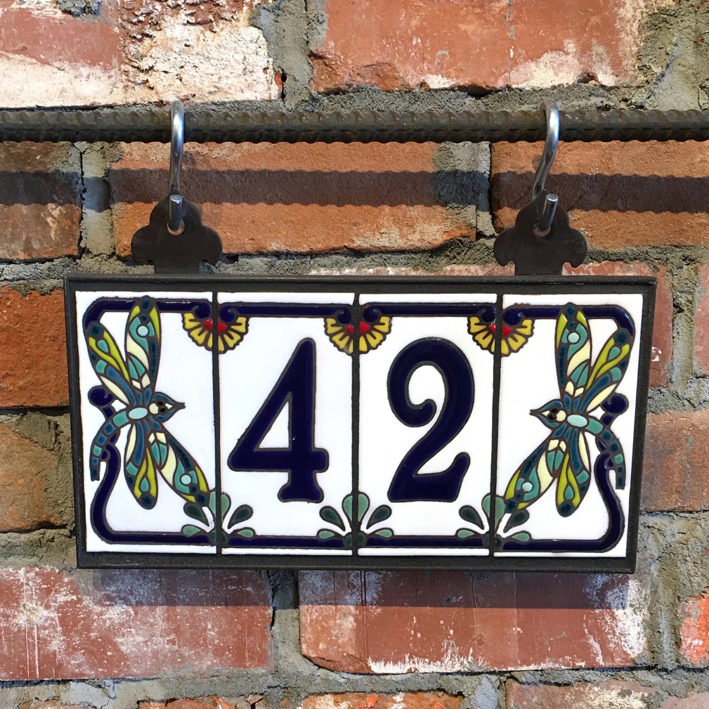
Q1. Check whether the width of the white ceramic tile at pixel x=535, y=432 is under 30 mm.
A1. No.

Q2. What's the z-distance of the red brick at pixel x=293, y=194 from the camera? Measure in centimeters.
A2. 56.8

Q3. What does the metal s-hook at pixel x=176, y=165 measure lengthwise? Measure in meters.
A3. 0.068

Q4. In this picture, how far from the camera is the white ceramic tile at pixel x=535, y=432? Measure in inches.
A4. 21.6

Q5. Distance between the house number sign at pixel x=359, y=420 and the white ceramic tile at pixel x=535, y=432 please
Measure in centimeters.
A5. 9.6

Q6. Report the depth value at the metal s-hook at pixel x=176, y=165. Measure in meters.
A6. 0.518

